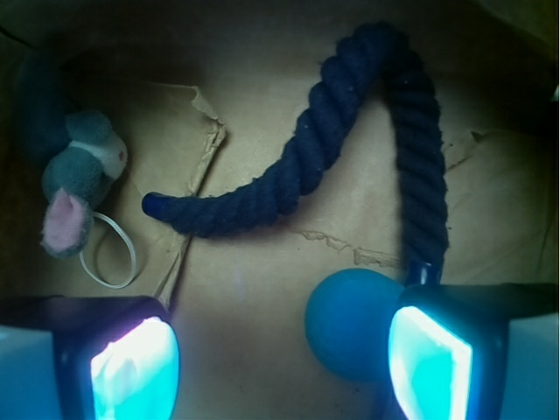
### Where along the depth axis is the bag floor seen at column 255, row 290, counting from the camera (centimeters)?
13 centimeters

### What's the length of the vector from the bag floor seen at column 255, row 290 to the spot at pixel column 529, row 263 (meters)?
0.12 meters

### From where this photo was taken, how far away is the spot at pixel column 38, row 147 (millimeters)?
109 millimeters

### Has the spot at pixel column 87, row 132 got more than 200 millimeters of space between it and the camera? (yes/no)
no

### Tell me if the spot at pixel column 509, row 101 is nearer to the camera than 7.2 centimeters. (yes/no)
no

